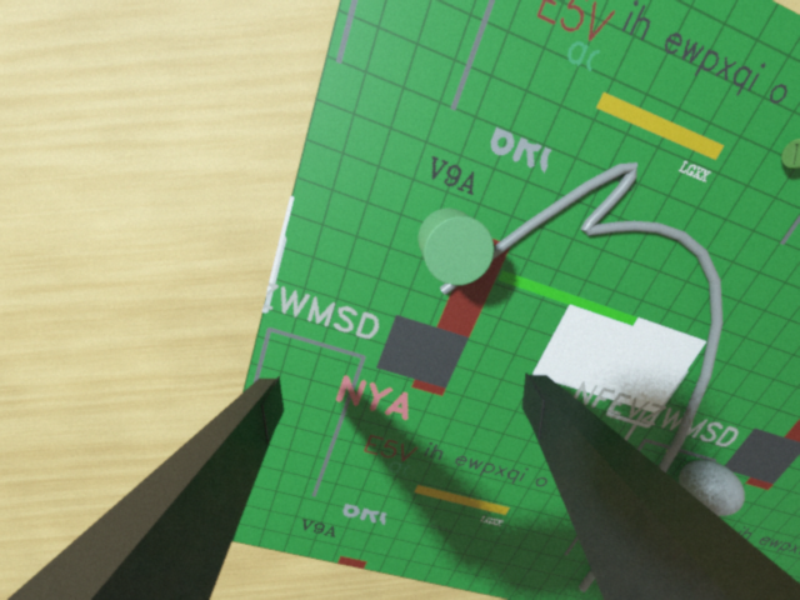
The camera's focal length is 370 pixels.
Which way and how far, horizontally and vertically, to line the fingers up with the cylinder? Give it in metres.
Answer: 0.019 m to the right, then 0.054 m up.
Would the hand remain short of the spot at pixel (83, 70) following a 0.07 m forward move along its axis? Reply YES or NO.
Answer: NO.
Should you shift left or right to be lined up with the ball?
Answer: Right.
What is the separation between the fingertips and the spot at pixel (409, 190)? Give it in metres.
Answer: 0.082 m.
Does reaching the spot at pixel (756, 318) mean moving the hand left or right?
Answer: Right.
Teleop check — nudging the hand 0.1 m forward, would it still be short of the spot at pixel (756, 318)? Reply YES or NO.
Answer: NO.
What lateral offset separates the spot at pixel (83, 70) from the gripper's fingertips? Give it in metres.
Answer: 0.119 m to the left.
